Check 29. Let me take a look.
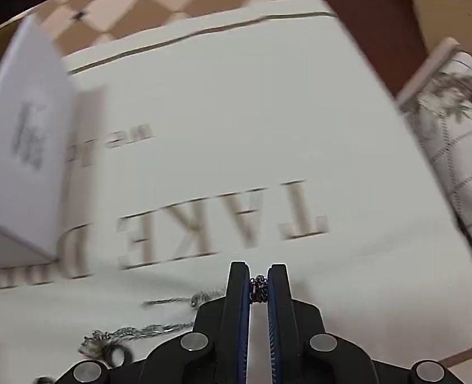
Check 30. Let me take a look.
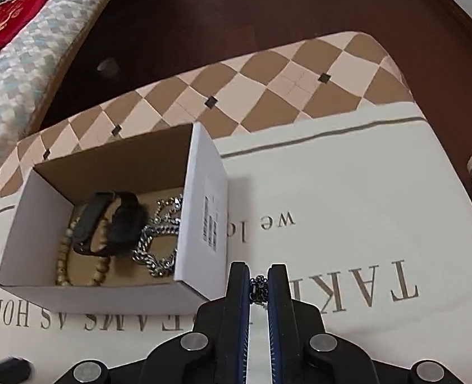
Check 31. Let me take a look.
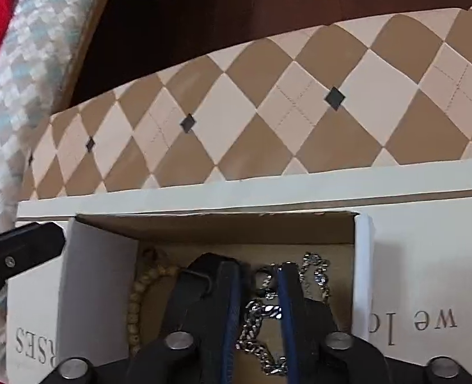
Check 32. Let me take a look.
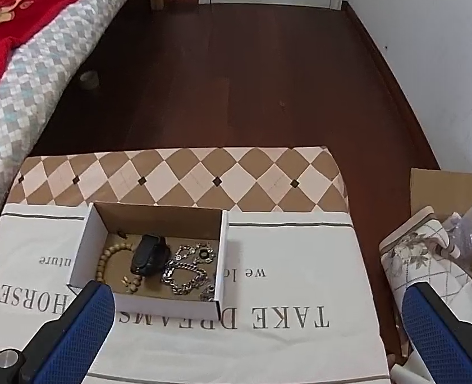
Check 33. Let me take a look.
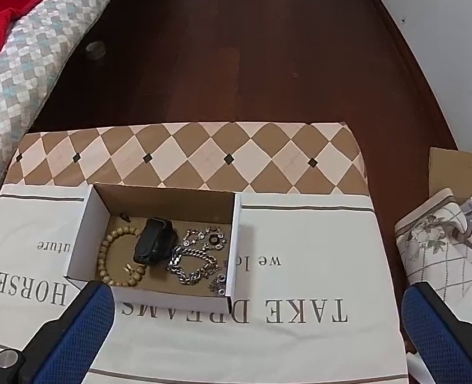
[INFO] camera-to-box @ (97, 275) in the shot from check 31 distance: 22.3 centimetres
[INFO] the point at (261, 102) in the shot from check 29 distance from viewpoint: 18.6 centimetres
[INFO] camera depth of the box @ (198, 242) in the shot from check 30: 20.8 centimetres
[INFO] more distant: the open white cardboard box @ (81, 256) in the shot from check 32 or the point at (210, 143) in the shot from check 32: the point at (210, 143) in the shot from check 32
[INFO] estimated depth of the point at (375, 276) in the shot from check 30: 21.6 centimetres
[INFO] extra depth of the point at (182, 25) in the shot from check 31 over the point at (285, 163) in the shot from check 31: 78.5 centimetres
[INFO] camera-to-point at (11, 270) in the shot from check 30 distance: 24.3 centimetres
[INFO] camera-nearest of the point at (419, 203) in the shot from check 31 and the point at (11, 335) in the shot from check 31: the point at (419, 203) in the shot from check 31
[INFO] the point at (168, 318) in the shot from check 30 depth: 24.7 centimetres
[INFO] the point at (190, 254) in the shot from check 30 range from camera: 19.4 centimetres
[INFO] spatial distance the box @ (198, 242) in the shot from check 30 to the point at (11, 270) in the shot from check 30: 17.5 centimetres
